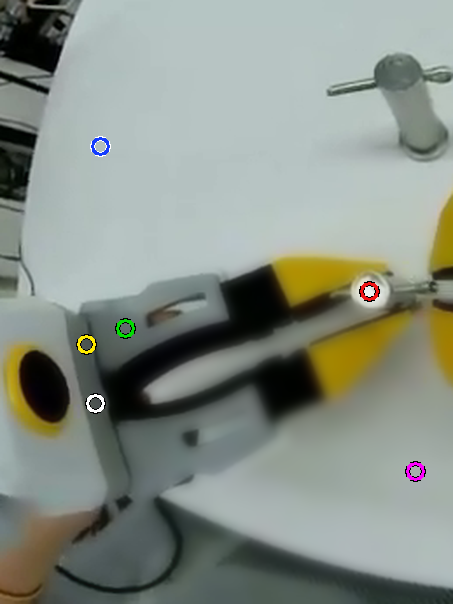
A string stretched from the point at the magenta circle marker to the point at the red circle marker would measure 4 in.
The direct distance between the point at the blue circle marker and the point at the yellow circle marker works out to 11 in.
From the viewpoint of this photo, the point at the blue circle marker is 13 in away.
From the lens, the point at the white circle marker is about 5 in away.
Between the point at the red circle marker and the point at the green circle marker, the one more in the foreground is the point at the red circle marker.
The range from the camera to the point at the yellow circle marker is 5 in.
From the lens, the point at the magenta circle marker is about 6 in away.
